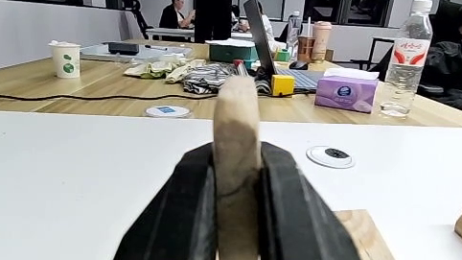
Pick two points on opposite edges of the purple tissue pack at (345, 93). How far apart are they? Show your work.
Physical size ≈ 5.6 cm
Endpoints: (344, 108), (348, 78)
Apparent size = √((348 - 344)² + (108 - 78)²) = 30 px
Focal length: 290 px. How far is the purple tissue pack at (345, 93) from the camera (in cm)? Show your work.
Distance from the camera = focal length · physical size / apparent size = 290 · 5.6 / 30 = 54.1 cm
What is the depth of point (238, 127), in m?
0.070
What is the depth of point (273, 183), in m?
0.069
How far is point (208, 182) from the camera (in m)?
0.072
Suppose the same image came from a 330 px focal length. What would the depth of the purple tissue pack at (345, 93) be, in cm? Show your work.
Distance from the camera = focal length · physical size / apparent size = 330 · 5.6 / 30 = 61.6 cm
